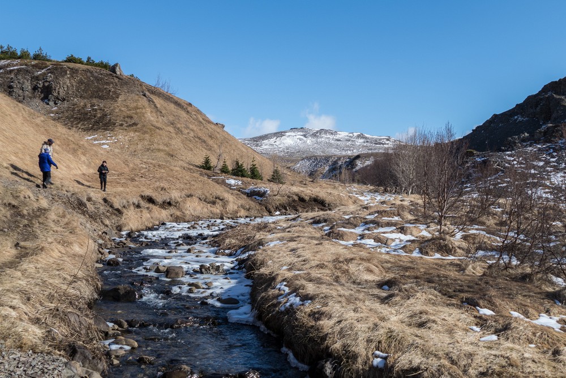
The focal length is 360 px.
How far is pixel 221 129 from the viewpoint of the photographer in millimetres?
79500

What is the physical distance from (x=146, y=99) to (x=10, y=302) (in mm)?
66018

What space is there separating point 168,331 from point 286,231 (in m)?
10.3

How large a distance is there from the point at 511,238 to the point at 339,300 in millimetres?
7752

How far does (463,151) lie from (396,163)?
48.0 m

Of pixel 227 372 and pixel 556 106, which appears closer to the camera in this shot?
pixel 227 372

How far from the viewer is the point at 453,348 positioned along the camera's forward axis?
5.49 m

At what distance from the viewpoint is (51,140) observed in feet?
57.5

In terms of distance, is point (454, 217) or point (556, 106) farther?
point (556, 106)

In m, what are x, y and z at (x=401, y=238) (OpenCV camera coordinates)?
(5.07, 2.10, 15.34)

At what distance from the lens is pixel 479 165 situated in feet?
102

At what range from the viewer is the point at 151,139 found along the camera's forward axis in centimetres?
5362

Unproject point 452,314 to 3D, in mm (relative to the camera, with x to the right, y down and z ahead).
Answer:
(3243, 2404, 6863)

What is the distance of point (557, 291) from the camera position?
8.38m

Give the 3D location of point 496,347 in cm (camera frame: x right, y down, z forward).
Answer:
(330, 244, 554)

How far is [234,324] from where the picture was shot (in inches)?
343

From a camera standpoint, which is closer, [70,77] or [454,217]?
[454,217]

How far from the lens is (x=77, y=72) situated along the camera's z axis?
2530 inches

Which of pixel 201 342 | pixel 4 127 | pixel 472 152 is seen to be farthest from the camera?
pixel 472 152

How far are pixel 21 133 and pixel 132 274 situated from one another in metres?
19.8

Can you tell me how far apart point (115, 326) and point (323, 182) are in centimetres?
5679

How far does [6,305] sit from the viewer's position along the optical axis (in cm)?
611

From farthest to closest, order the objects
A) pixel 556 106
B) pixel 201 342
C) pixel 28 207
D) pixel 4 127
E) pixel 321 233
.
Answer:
1. pixel 556 106
2. pixel 4 127
3. pixel 321 233
4. pixel 28 207
5. pixel 201 342
